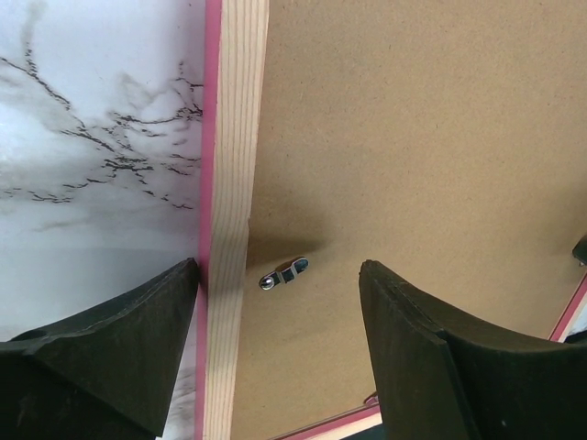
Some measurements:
Question: Report the distance the brown board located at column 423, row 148 lies ahead of the fingertips along the gripper's heading. Roughly is fine. Say it as you would aloud.
Answer: Fifty-six millimetres.

Question: I wonder which is closer to the gripper fingertips, the pink bar located at column 208, row 183 or the small metal clip.
Answer: The small metal clip.

Question: Lateral shift needed to align the end effector with the brown board? Roughly is fine. Say it as you would aloud.
Answer: Sixty-seven millimetres to the right.

